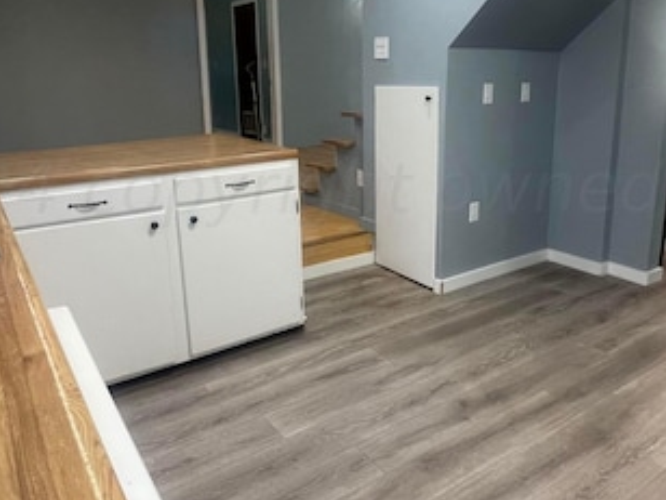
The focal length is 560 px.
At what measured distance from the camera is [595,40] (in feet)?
9.65

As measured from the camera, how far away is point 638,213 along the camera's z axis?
9.95ft

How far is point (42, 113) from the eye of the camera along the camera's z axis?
192 inches

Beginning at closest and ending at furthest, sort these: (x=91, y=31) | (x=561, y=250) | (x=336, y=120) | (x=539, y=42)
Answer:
(x=539, y=42) < (x=561, y=250) < (x=91, y=31) < (x=336, y=120)

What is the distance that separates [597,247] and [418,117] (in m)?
1.37

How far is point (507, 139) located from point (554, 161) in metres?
0.48

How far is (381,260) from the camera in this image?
347 cm

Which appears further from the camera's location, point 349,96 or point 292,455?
point 349,96

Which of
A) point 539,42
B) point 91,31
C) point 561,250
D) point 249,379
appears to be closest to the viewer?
point 249,379

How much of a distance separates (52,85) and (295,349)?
371cm

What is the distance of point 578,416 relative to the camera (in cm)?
200

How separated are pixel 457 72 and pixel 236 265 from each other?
1.47m

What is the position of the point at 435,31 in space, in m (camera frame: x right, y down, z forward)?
(0.53, -1.13, 2.71)

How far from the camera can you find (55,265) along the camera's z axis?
2026mm

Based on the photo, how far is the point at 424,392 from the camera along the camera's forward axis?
219cm

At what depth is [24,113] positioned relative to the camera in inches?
189

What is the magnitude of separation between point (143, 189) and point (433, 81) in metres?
1.55

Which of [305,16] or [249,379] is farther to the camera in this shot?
[305,16]

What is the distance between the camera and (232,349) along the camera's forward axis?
256 cm

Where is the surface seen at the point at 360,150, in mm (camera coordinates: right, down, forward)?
(205, -721, 3883)

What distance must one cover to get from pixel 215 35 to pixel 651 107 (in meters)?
5.72

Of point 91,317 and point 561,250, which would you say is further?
point 561,250

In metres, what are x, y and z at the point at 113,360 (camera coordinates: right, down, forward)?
(-0.81, 0.40, 2.23)
